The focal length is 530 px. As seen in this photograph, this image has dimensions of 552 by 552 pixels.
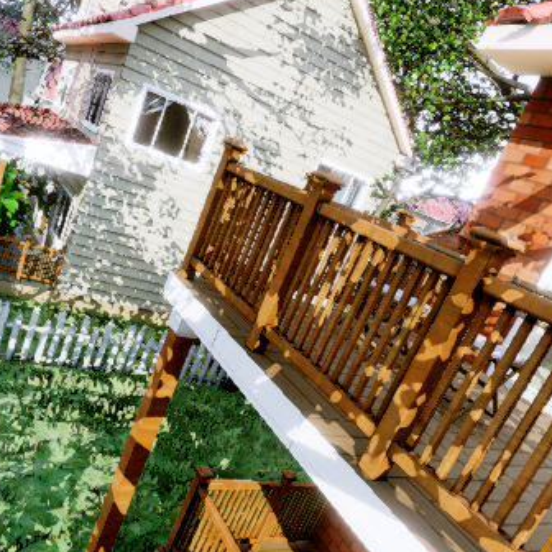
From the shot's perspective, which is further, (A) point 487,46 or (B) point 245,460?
(B) point 245,460

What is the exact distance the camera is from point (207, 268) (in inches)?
150

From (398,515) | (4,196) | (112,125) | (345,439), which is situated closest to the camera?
(398,515)

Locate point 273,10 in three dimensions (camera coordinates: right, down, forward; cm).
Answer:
(-14, -591, 1217)

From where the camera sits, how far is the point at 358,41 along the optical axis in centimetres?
1355

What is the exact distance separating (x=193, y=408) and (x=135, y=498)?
3267mm

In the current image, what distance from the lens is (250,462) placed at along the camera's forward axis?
360 inches

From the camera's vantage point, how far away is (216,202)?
395cm

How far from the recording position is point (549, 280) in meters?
4.91

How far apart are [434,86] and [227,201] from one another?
14.2 meters

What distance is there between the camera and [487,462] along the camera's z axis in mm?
2974

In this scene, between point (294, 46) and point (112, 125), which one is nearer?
point (112, 125)

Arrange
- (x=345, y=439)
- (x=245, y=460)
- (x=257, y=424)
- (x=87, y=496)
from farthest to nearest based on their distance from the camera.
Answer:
(x=257, y=424) > (x=245, y=460) > (x=87, y=496) > (x=345, y=439)

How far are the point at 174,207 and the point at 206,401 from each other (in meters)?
4.89

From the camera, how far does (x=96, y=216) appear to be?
11.8 metres

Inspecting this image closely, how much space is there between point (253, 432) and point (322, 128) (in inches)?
312

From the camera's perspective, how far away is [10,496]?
6025mm

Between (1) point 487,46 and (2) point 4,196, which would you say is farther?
(2) point 4,196

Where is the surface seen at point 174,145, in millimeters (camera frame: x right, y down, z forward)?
(-3053, -3819, 15420)

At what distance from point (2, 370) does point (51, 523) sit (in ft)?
11.7

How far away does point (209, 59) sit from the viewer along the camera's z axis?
11816 mm

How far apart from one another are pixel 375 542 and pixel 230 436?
8014 millimetres

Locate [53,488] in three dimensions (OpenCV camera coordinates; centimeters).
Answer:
(-294, 280, 646)
